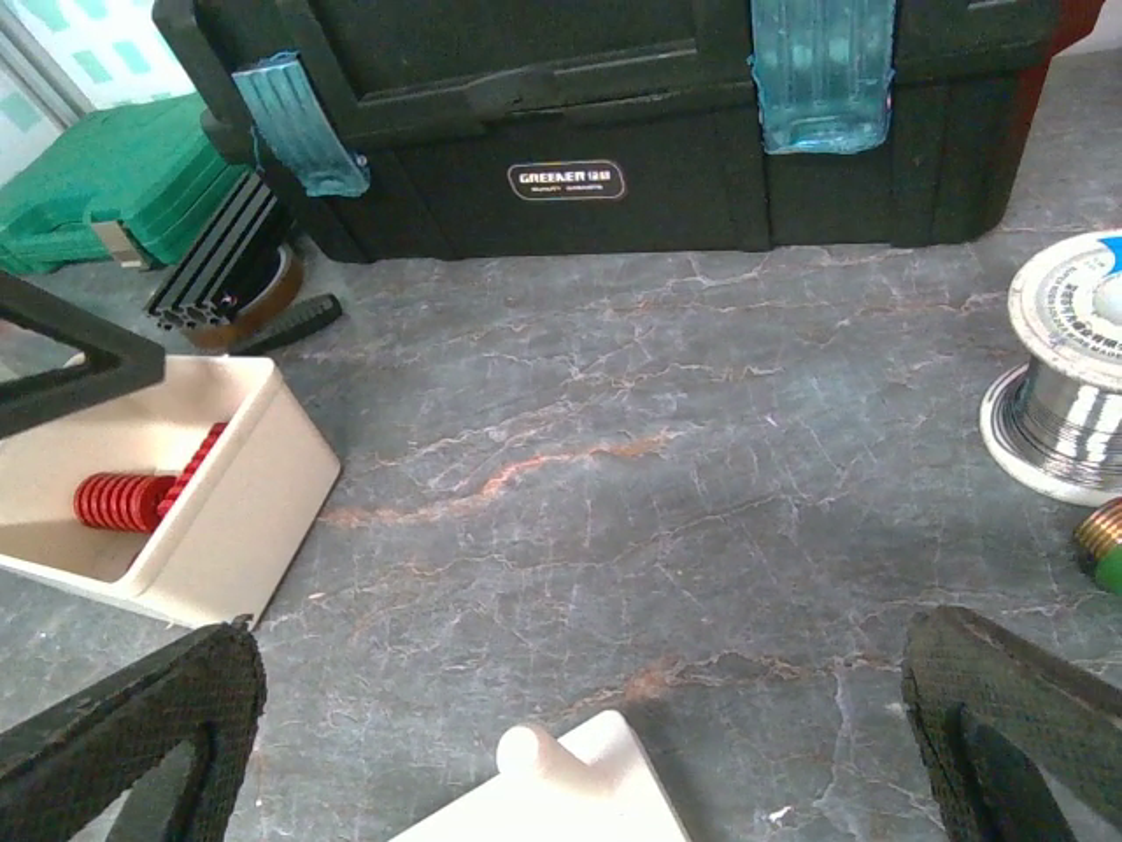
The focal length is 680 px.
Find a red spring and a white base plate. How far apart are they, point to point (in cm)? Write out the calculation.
Red spring: pixel (111, 500), depth: about 33.2 cm
White base plate: pixel (509, 807), depth: about 20.6 cm
Difference across the image: about 21.9 cm
Depth difference = 33.2 - 20.6 = 12.6 cm
Straight-line distance = sqrt(difference across the image^2 + depth difference^2) = sqrt(21.9^2 + 12.6^2) = 25.3 cm
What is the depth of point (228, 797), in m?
0.089
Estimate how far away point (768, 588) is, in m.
0.237
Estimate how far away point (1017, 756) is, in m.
0.079
